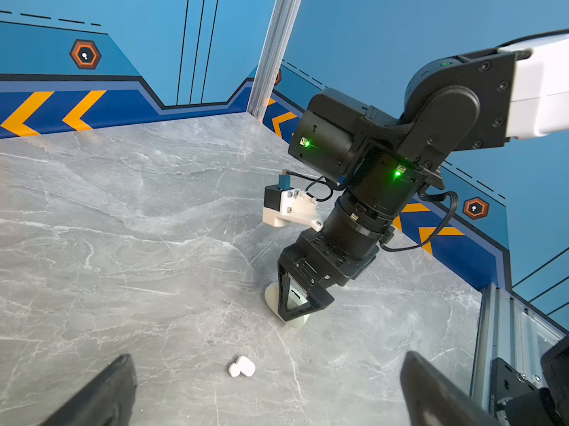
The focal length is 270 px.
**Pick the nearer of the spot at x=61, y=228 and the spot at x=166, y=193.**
the spot at x=61, y=228

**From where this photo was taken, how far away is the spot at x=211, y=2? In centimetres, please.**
about 55.6 centimetres

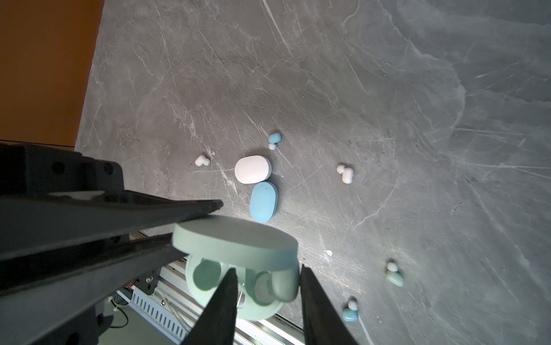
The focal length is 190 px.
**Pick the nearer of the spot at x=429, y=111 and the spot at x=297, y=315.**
the spot at x=429, y=111

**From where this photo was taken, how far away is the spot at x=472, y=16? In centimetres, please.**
about 24.2 centimetres

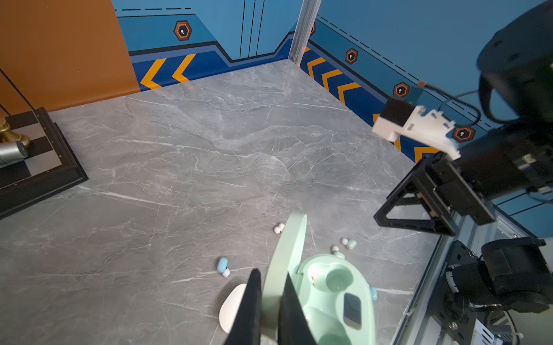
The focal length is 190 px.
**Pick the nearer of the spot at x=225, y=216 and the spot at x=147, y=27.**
the spot at x=225, y=216

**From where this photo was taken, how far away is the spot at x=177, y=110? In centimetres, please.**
about 48.4 centimetres

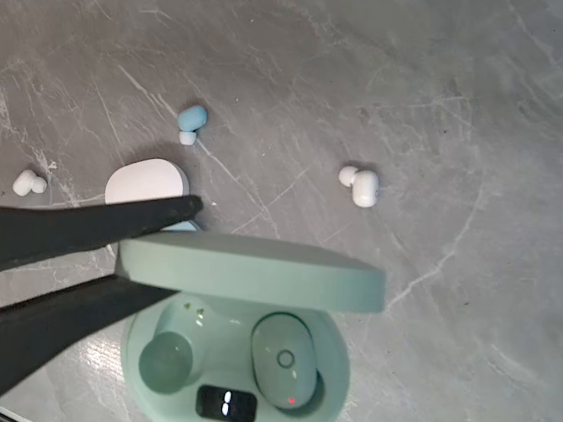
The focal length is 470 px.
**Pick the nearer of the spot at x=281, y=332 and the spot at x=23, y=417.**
the spot at x=281, y=332

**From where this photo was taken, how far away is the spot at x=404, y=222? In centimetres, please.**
about 32.4 centimetres

